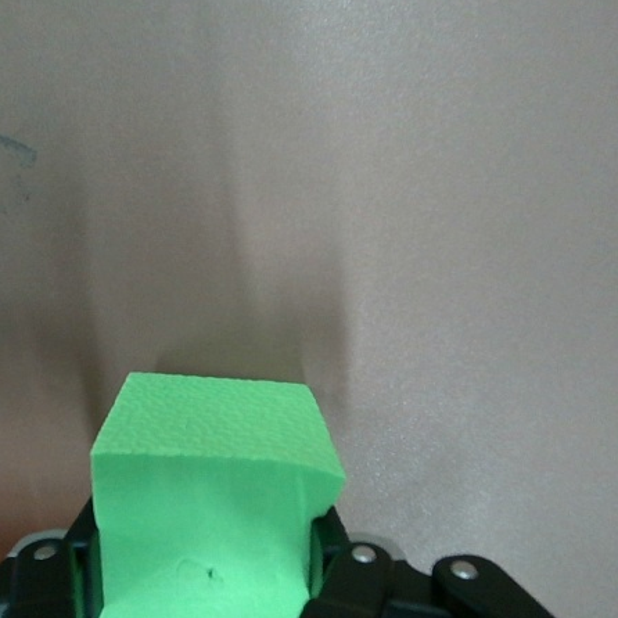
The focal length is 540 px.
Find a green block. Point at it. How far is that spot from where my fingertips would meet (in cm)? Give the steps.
Where the fingertips would meet: at (213, 524), depth ≈ 16.4 cm
Green block: at (216, 471), depth ≈ 12.6 cm
Ahead = object depth - fingertip depth = 12.6 - 16.4 = -3.8 cm
Right of the fingertips ≈ 0.3 cm
Down from the fingertips ≈ -2.7 cm
Total distance = √(ahead² + right² + down²) = √((-3.8)² + 0.3² + (-2.7)²) = 4.7 cm
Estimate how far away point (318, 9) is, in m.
0.163
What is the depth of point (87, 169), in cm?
17.4
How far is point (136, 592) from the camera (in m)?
0.132
